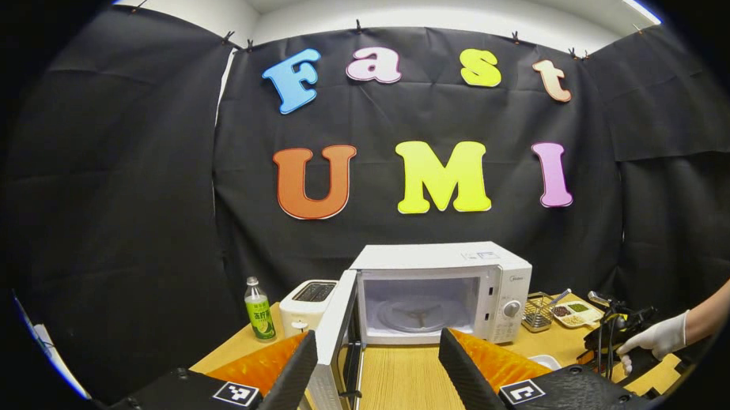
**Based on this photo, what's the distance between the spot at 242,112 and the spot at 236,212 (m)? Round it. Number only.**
0.45

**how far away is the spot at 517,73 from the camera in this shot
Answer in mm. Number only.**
830

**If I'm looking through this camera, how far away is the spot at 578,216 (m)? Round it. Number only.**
0.76

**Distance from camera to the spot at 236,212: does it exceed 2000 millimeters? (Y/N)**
N

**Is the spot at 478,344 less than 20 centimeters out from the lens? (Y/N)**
Y

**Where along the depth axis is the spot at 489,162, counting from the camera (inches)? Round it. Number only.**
33

